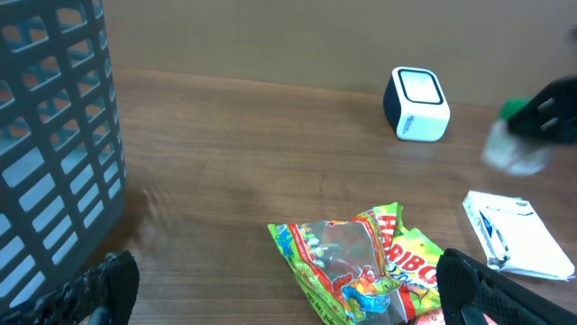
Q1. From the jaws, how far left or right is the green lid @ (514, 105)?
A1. 27.8 centimeters to the right

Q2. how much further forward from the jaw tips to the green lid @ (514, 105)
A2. ~28.3 centimeters

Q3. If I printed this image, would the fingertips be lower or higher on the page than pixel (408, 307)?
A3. higher

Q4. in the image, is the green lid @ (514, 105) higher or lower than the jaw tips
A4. higher

